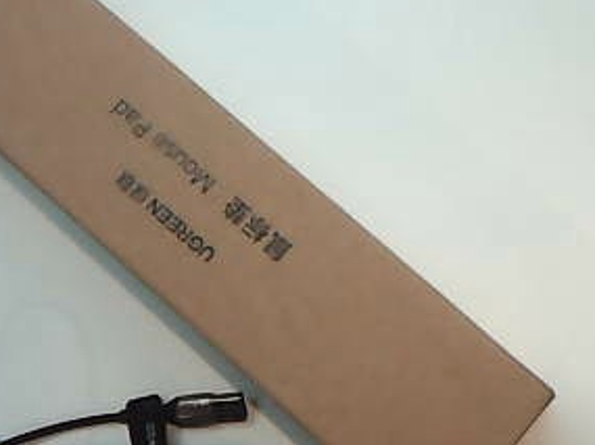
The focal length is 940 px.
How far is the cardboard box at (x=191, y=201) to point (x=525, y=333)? The distance is about 148 millimeters.
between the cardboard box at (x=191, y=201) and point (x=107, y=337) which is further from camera That's point (x=107, y=337).
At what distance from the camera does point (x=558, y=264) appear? 393 millimeters, roughly.
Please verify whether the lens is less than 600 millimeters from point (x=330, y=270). yes
